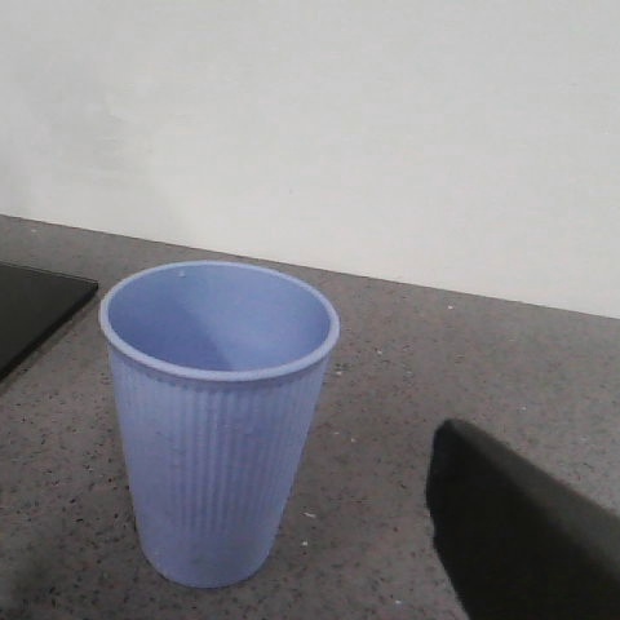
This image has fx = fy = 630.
In the pointing direction, the distance still to close between the jaws and the light blue ribbed cup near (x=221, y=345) is 5.5 in.
